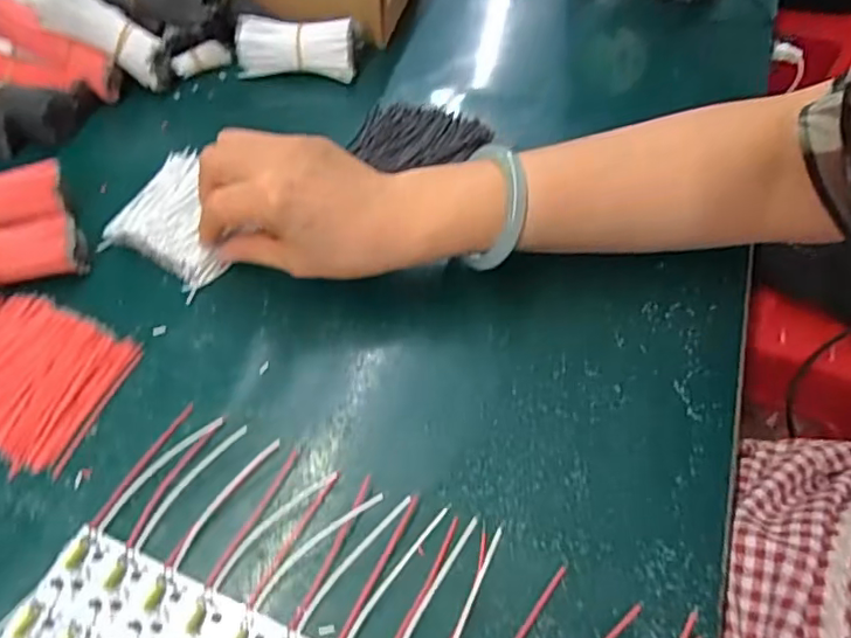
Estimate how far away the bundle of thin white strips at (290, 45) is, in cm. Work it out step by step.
Endpoints: (234, 47), (358, 52)
Real size ~ 9.3 cm
Size in the image = sqrt((358 - 234)**2 + (52 - 47)**2) = 124 px
Focal length ~ 650 px
Distance from the camera = focal length * real size / size in the image = 650 * 9.3 / 124 = 48.8 cm
